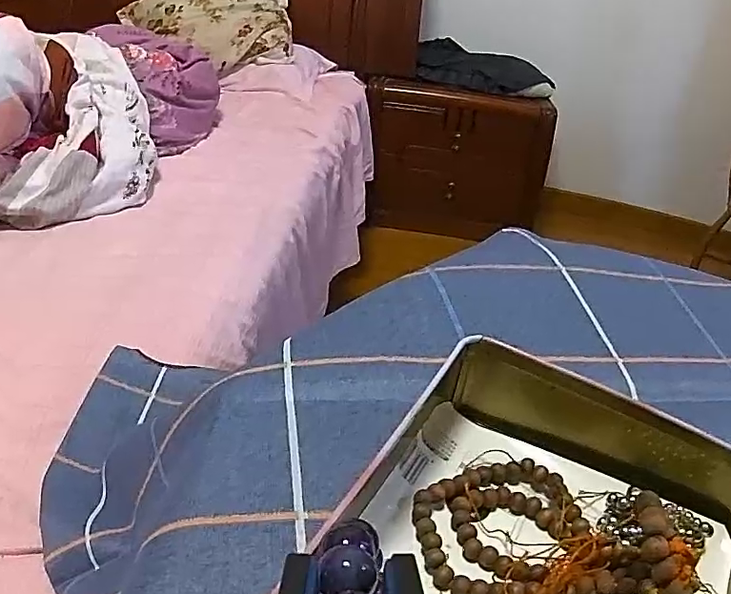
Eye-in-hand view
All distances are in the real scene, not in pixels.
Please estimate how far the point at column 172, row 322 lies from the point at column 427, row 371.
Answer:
0.36 meters
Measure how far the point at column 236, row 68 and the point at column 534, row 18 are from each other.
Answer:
1.01 meters
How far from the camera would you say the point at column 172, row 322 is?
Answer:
0.57 meters
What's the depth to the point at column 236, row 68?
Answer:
1.45 meters
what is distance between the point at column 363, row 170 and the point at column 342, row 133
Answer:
0.29 meters
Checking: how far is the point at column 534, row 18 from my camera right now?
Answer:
1.78 meters
